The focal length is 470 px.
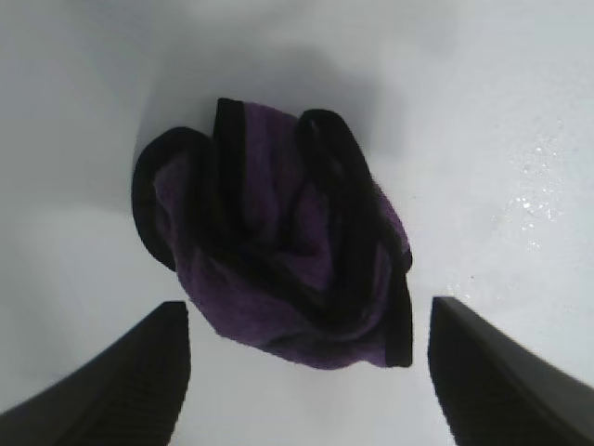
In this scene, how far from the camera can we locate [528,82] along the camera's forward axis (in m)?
0.170

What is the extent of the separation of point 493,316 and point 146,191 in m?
0.147

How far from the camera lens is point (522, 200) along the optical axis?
18.2 centimetres

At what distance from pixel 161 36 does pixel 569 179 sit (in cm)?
15.8

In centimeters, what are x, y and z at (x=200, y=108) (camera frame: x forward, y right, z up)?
(17.6, -3.7, 3.8)

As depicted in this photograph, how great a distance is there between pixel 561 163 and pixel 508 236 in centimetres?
3.3

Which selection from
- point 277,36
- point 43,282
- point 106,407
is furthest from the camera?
point 43,282

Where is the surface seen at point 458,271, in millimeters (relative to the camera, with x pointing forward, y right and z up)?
(192, 64, -24)

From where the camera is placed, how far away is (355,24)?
0.166 metres

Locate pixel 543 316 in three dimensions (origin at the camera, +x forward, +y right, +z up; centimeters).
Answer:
(19.7, 10.0, -4.3)

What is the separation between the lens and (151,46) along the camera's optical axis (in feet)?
0.558

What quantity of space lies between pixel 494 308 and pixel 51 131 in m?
0.187

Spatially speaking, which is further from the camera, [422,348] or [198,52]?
[422,348]

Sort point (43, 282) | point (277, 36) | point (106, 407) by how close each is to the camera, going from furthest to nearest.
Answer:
point (43, 282)
point (277, 36)
point (106, 407)

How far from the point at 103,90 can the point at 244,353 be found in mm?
120

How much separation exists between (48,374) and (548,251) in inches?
8.57

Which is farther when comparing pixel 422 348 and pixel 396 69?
pixel 422 348

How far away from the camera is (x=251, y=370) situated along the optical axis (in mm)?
210

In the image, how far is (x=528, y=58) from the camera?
0.167 meters

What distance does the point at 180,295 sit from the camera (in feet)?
0.654

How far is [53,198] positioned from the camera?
18.8 centimetres

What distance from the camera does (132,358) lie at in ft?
0.293

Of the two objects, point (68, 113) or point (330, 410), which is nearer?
point (68, 113)
